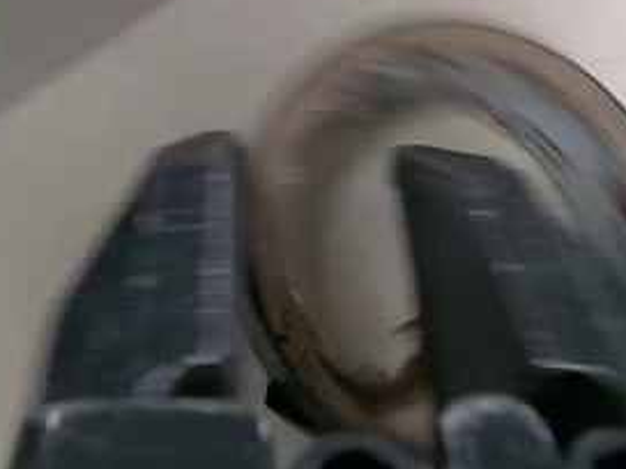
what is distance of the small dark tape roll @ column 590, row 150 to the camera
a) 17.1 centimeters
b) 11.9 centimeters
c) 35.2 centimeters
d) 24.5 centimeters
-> b
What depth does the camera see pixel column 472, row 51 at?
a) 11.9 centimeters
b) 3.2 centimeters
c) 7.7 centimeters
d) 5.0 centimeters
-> a
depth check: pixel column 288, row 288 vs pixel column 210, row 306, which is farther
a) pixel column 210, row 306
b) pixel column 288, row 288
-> b
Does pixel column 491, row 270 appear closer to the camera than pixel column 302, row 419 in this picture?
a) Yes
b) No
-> a
